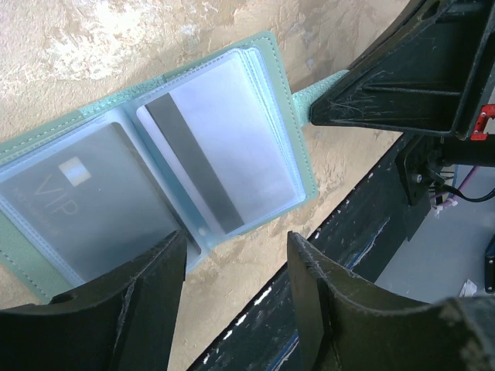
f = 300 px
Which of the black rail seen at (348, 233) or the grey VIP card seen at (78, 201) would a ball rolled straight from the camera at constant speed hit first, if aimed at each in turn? The grey VIP card.
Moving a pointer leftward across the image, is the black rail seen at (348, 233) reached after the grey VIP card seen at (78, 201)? No.
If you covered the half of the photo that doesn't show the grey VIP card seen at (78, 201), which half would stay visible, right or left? Left.
